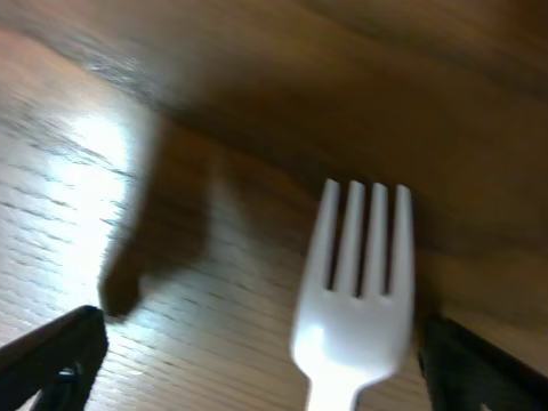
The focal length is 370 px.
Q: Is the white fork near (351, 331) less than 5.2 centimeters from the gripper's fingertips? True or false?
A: True.
